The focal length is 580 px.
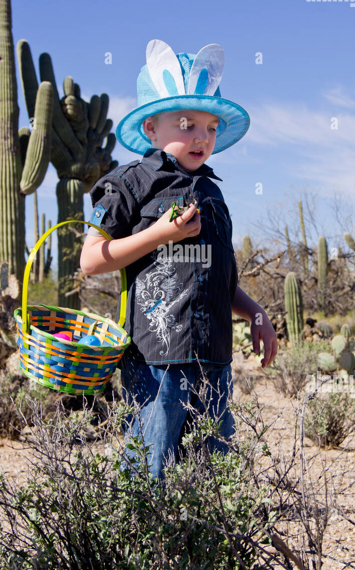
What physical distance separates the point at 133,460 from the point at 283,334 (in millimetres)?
9200

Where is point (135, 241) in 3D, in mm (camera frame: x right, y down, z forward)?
(-132, -137, 1823)

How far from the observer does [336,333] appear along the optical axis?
11663 millimetres

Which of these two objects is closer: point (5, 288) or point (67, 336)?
point (67, 336)

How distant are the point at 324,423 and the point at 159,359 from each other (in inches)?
107

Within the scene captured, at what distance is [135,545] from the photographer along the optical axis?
5.03 ft

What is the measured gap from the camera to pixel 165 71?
2.16 metres

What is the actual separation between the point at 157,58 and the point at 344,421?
3282mm

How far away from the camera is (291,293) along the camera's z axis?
9.33m

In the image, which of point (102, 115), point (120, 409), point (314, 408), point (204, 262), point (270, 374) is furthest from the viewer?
point (102, 115)

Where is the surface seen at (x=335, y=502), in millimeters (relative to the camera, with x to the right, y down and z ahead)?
(413, 570, 1531)

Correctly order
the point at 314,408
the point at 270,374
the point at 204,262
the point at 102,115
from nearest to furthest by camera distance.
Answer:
the point at 204,262 < the point at 314,408 < the point at 270,374 < the point at 102,115

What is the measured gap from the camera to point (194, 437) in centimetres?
163

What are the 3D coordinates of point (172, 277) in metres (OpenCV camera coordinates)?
(-0.02, -0.02, 1.90)

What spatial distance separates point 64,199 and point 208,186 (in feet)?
30.4

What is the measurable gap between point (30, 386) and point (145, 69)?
111 inches

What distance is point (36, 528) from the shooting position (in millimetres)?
1617

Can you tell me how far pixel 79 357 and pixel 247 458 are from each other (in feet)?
1.92

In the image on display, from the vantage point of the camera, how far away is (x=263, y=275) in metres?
13.8

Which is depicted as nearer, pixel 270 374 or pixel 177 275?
pixel 177 275

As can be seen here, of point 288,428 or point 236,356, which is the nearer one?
point 288,428

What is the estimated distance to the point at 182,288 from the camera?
1885 mm

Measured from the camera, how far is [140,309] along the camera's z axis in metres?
1.93
